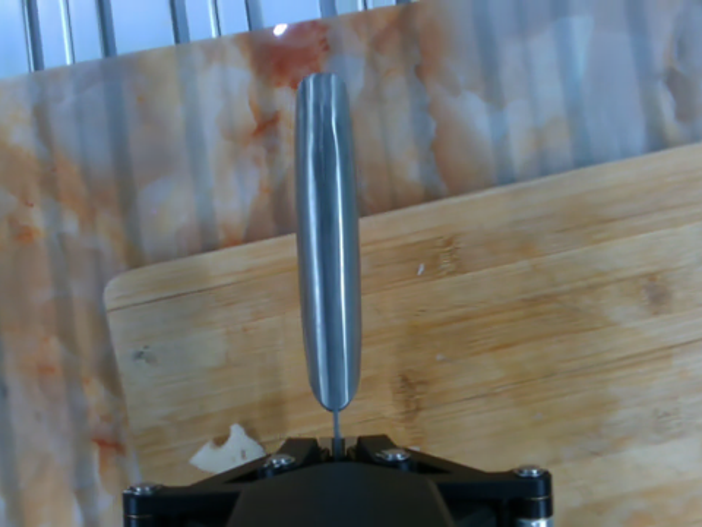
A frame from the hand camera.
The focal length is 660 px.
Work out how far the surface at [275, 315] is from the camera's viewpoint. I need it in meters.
The camera is 0.33 meters from the surface at [275, 315].
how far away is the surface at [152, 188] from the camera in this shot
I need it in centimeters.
It's 35 centimeters away.
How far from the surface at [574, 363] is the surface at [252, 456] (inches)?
Roughly 7 inches in a straight line.
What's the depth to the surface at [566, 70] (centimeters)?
The depth is 35 centimeters.
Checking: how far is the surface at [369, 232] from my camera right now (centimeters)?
That's 33 centimeters.
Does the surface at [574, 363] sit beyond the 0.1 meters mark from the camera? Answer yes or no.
yes
